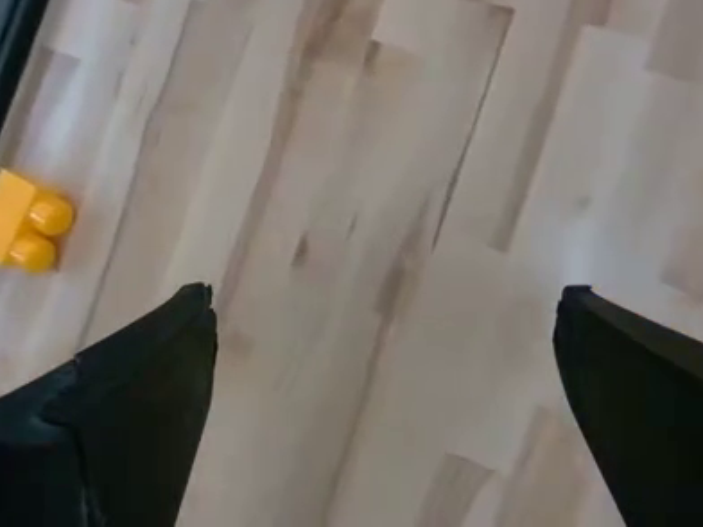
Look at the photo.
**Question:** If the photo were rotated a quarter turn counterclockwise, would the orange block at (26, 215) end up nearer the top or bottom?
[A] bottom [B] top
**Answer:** [A]

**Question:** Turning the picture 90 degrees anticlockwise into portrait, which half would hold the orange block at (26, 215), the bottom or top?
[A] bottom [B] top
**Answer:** [A]

